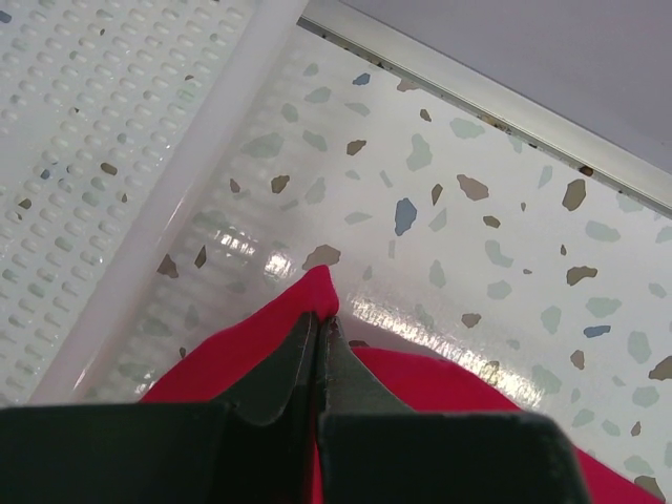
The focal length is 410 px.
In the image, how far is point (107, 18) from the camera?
233mm

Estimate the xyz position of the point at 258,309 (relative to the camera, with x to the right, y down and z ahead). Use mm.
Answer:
(-47, 30, 229)

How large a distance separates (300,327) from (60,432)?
3.79 inches

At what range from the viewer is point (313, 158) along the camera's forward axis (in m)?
0.236

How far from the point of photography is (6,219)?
22.3cm

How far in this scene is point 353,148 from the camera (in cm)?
23.8

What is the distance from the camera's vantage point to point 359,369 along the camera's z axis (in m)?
0.094

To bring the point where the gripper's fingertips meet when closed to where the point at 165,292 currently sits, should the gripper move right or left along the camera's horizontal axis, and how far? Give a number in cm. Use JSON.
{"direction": "left", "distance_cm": 9.1}

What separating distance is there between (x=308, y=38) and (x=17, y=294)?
21.8cm

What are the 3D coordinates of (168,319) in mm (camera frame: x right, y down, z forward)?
(-97, 36, 227)

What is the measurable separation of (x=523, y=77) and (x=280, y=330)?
0.205m

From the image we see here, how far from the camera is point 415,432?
32 millimetres

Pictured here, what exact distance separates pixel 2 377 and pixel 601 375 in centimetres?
33.2

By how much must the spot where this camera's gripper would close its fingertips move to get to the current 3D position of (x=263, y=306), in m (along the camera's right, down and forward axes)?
(-0.037, 0.004, 0.082)

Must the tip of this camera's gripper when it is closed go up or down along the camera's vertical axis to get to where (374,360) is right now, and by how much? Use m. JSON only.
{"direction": "down", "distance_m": 0.034}

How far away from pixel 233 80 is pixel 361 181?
3.72 inches

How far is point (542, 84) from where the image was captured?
9.53 inches

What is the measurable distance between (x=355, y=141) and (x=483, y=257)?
0.329 feet

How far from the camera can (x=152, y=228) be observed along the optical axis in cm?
22.9

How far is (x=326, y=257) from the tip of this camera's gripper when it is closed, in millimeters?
88

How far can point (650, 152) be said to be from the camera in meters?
0.244

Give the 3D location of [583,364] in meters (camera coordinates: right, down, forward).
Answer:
(0.139, 0.063, 0.234)
